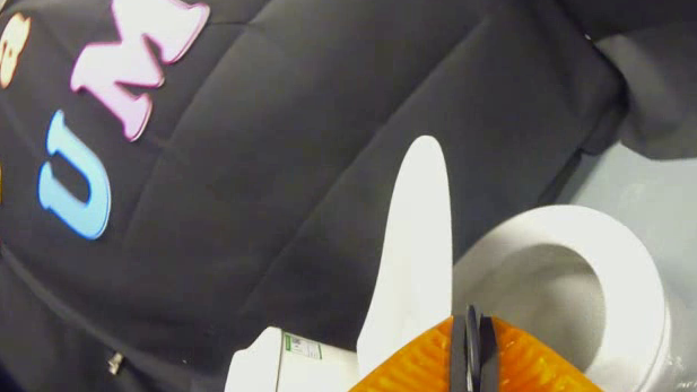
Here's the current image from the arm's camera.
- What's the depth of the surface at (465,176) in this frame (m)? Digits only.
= 0.711
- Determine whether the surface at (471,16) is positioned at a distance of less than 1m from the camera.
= yes
